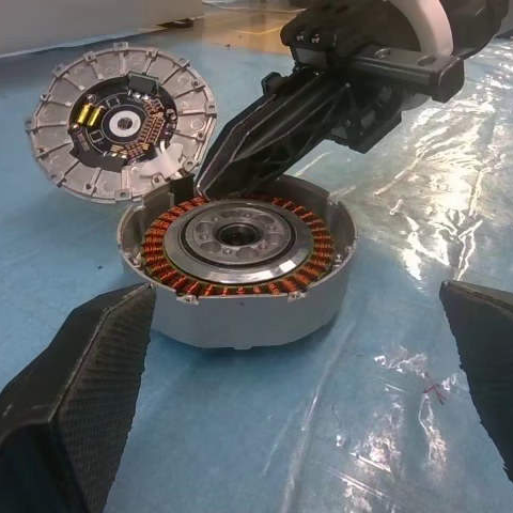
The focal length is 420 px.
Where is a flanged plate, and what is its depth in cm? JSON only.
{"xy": [121, 125], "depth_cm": 20.9}
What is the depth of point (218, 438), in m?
0.128
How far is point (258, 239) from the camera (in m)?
0.167
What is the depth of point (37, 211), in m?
0.233
